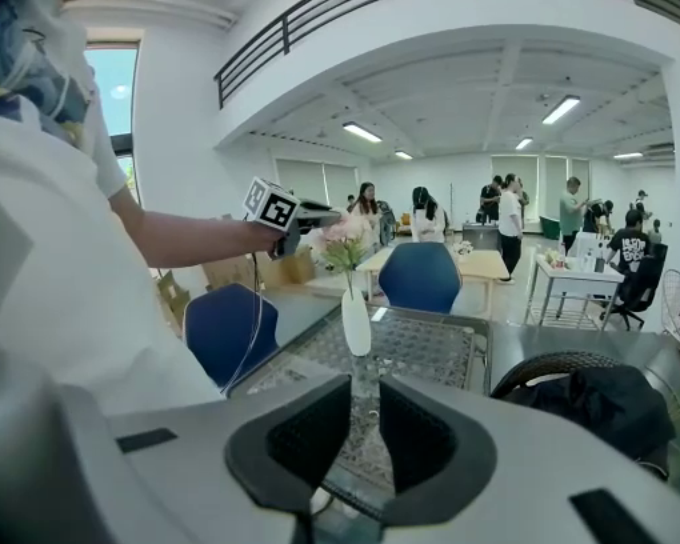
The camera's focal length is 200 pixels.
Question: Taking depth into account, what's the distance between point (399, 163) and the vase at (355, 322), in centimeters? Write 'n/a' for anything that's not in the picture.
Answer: 641 cm

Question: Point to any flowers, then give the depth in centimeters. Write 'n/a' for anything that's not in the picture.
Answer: (342, 248), 49 cm

